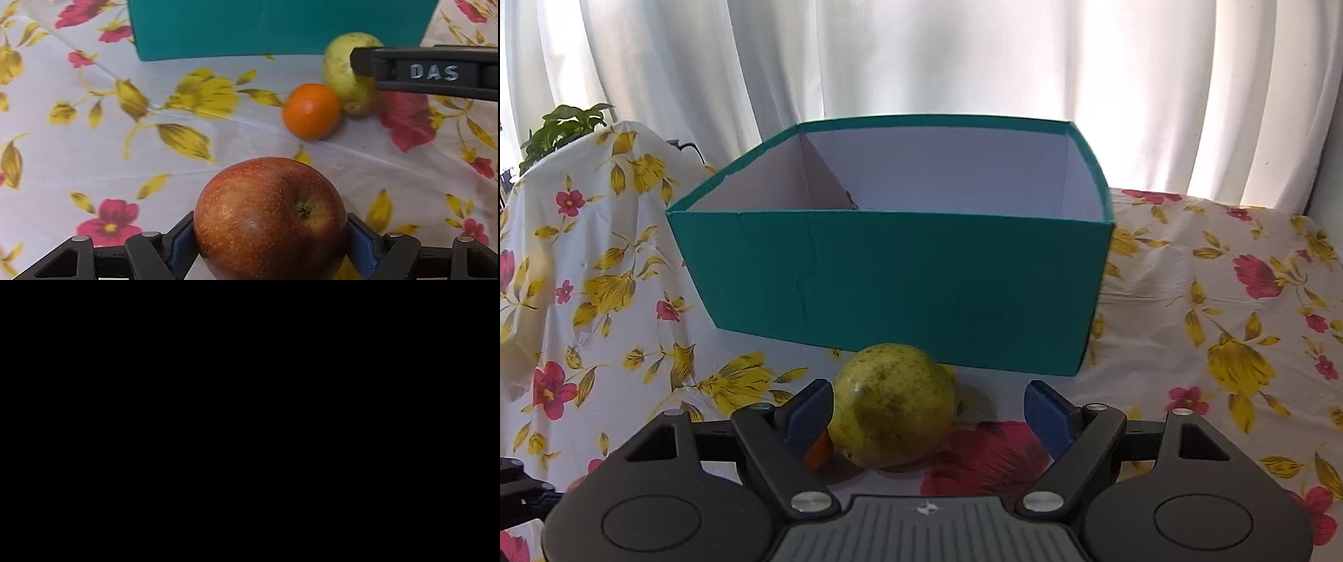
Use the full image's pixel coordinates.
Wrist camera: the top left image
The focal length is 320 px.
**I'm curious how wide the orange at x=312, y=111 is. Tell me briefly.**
I'd say 39 mm.

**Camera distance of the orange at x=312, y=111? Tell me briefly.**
Roughly 212 mm.

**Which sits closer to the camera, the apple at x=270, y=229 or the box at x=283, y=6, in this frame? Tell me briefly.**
The apple.

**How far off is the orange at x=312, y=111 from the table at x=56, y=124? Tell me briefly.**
Around 199 mm.

